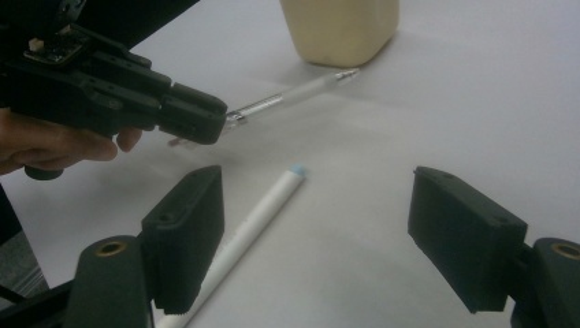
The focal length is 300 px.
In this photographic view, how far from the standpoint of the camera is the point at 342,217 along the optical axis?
0.581 feet

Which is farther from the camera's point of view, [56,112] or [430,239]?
[56,112]

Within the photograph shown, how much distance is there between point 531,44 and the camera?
0.225 m

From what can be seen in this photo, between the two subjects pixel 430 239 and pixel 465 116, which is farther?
pixel 465 116

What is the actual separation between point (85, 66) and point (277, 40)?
0.225 meters

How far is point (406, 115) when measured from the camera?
21.6 centimetres

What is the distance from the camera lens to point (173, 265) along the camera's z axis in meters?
0.067

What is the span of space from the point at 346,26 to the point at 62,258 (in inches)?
11.20

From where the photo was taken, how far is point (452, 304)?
0.433 feet

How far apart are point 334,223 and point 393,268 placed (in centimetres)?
4.1

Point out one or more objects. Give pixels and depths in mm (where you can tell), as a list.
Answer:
- clear pen [294, 96]
- white pen [256, 219]: 186 mm
- beige cup [339, 28]: 240 mm

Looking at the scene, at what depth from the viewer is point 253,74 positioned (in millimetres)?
323

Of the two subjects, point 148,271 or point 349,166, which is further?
point 349,166

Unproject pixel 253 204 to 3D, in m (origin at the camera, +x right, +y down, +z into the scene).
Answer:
(-0.025, 0.028, 0.204)

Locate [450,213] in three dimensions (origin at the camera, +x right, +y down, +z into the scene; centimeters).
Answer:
(4.3, 1.3, 7.9)

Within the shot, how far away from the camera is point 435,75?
23.5cm

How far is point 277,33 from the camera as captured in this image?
373 mm

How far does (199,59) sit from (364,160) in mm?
288
